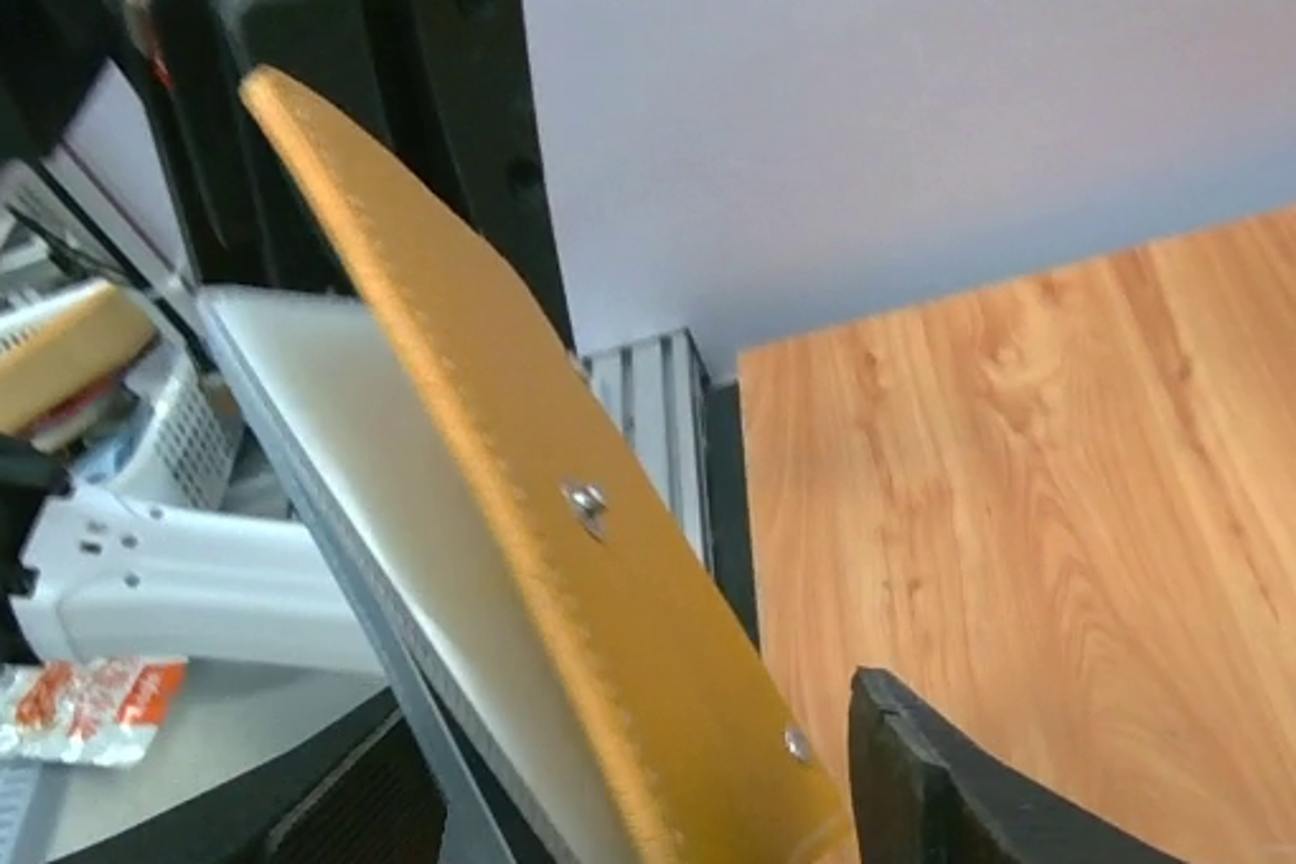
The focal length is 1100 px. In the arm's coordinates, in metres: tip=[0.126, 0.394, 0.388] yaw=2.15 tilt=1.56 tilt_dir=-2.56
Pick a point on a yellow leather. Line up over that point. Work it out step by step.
Yellow leather: at (733, 811)
Where the gripper would land: (652, 695)
Offset right in the image ≈ 0.017 m
Offset up in the image ≈ -0.031 m
Image right, in the arm's axes = (cos(yaw), sin(yaw)) = (cos(2.15), sin(2.15)) = (-0.547, 0.837)
Image up, in the arm's axes = (-sin(yaw), cos(yaw)) = (-0.837, -0.547)
Move = offset right × image right + offset up × image up = 0.017 × (-0.547, 0.837) + (-0.031) × (-0.837, -0.547) = (0.017, 0.031) m
Goal = tip + move = (0.126, 0.394) + (0.017, 0.031) = (0.143, 0.425) m
Length of the move = √(0.017² + 0.031²) = 0.035 m
Lined up to begin with (within 0.02 m)? 0.035 ≥ 0.02, so no
